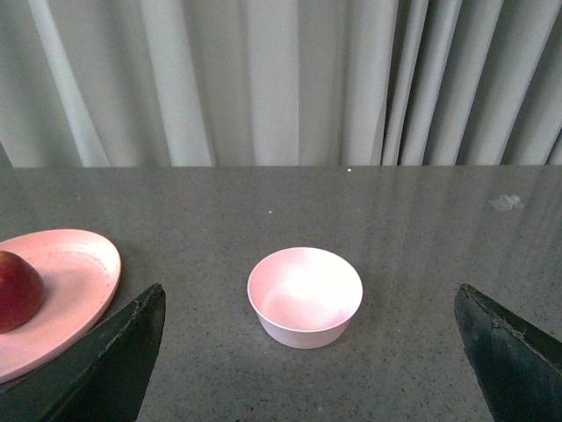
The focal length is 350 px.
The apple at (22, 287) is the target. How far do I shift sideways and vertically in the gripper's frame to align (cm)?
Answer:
left 28.4 / down 18.1
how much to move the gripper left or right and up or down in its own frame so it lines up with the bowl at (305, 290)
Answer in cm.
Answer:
right 2.0 / down 21.9
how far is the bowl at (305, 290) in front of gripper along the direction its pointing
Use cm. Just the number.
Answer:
24.3
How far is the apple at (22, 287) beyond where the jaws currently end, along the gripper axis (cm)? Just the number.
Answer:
20.3
